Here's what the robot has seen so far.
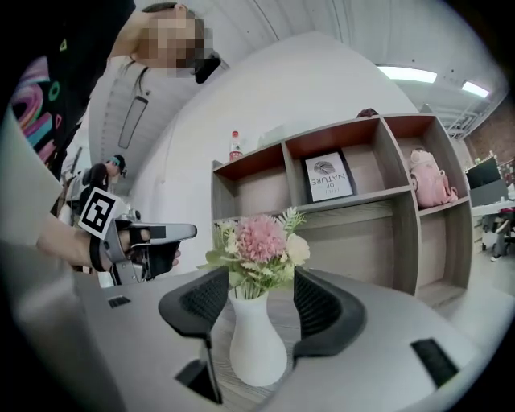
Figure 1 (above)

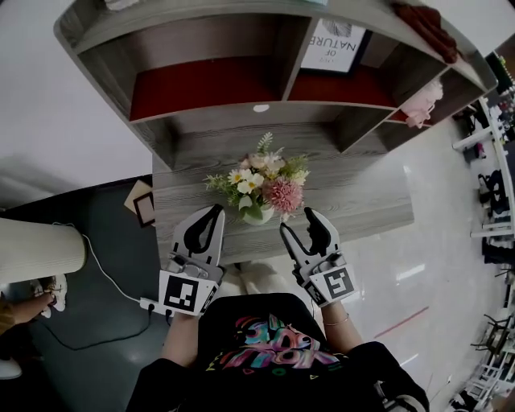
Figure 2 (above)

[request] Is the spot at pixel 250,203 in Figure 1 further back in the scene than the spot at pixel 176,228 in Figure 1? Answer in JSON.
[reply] {"result": true}
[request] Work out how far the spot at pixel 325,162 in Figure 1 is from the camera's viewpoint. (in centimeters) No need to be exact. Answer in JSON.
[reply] {"result_cm": 40}
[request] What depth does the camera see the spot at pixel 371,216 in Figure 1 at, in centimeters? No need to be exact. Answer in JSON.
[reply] {"result_cm": 33}
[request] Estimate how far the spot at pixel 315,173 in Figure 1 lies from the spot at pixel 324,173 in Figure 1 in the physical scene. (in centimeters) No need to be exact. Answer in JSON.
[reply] {"result_cm": 3}
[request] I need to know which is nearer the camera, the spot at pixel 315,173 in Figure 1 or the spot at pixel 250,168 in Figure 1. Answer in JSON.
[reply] {"result": "spot at pixel 315,173 in Figure 1"}
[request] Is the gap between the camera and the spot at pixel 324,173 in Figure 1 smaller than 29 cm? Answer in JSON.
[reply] {"result": false}
